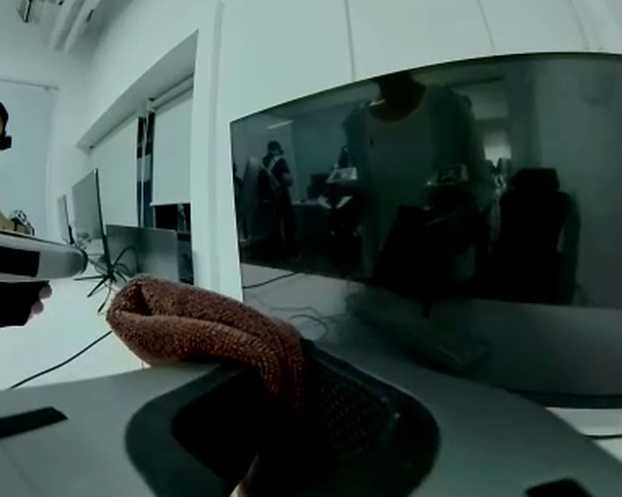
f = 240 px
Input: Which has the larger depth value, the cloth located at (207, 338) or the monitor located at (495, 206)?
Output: monitor
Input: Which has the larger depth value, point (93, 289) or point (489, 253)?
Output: point (93, 289)
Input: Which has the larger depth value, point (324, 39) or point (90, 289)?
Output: point (90, 289)
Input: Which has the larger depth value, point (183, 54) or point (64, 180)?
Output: point (64, 180)
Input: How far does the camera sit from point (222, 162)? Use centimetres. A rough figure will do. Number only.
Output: 70
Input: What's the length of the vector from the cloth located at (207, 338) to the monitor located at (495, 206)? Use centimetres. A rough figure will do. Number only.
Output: 25
